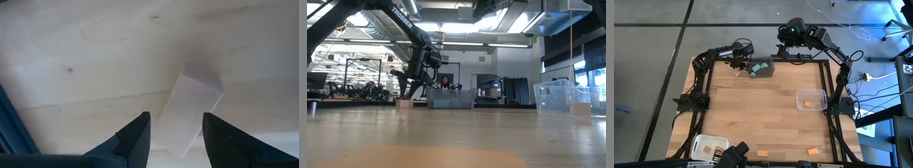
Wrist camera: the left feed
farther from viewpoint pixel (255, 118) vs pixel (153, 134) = pixel (153, 134)
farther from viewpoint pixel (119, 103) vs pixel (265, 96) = pixel (119, 103)
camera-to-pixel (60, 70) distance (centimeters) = 17.8
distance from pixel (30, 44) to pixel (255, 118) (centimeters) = 21.1
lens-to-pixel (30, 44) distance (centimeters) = 17.7
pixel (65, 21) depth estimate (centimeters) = 15.7
